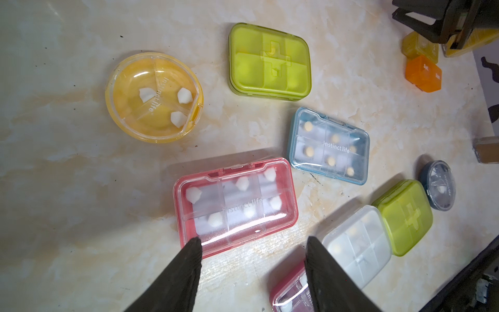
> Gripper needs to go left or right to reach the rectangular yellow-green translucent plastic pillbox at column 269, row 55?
right
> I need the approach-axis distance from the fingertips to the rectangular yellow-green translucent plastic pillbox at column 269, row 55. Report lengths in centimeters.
15
